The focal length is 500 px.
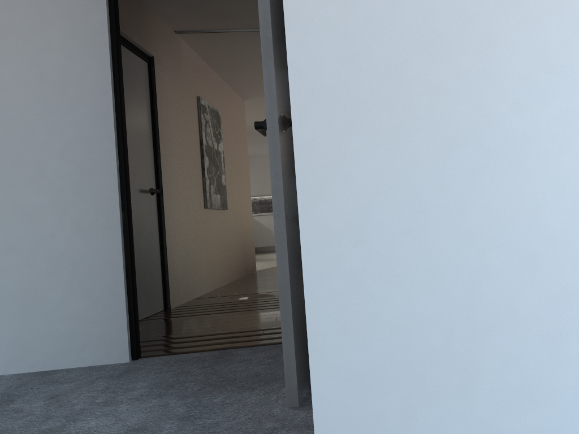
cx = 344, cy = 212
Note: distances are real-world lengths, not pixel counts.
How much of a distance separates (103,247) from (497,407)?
2.05 m

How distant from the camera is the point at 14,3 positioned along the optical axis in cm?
241

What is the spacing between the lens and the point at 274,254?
38.2 feet

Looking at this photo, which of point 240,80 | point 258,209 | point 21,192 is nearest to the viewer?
point 21,192

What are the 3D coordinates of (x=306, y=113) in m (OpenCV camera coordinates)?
(-0.08, -0.21, 1.06)

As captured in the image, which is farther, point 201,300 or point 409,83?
point 201,300

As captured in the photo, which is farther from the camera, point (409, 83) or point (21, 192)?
point (21, 192)

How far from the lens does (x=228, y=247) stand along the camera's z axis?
5875 millimetres

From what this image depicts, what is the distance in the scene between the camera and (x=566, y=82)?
104 centimetres

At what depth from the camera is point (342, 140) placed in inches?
41.7

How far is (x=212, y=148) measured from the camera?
5465 mm

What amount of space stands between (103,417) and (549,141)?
64.5 inches

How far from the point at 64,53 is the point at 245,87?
14.1 feet

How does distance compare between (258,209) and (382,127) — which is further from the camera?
(258,209)

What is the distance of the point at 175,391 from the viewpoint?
1916mm

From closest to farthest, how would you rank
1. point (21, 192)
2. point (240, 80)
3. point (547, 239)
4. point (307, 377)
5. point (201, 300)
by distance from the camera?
1. point (547, 239)
2. point (307, 377)
3. point (21, 192)
4. point (201, 300)
5. point (240, 80)

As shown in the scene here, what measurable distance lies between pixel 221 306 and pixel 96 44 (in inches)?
89.2

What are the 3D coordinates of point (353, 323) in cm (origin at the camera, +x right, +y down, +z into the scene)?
(2, 24, 105)

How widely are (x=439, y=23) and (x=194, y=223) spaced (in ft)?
13.5

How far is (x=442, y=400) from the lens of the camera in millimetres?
1039

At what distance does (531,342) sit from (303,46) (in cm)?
79

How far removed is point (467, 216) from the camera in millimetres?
1044

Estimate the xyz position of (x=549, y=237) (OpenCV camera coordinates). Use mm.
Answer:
(428, 53, 1037)
